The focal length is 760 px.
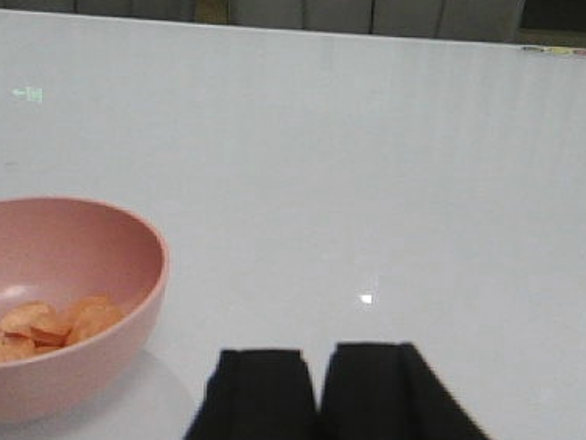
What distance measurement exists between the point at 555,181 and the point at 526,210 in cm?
5.8

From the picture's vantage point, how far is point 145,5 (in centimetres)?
130.2

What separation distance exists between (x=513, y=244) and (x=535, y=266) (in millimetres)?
27

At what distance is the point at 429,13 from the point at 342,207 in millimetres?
839

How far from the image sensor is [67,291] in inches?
15.62

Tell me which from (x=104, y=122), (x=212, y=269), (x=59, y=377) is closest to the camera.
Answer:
(x=59, y=377)

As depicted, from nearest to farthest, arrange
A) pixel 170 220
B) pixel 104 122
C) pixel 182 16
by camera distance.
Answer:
1. pixel 170 220
2. pixel 104 122
3. pixel 182 16

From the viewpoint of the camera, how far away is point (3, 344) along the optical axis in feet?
1.194

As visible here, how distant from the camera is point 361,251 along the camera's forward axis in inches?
18.82

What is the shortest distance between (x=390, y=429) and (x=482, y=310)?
344 mm

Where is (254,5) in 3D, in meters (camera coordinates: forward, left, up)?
(1.226, 0.063, 0.346)

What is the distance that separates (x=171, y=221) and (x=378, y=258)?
5.39 inches

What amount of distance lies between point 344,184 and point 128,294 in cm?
22.0

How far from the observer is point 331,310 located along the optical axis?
0.423 meters

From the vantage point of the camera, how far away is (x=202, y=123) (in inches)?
25.39

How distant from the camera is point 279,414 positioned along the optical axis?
0.335 feet

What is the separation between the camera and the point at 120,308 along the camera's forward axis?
1.265 ft

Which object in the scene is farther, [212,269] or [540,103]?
[540,103]

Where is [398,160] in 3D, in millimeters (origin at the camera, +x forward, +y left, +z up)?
(597, -83, 46)

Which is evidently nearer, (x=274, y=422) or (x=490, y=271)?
(x=274, y=422)

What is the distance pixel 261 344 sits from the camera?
15.45 inches

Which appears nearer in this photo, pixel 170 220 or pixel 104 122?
pixel 170 220

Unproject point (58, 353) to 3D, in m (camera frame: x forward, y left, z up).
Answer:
(0.289, 0.087, -0.050)
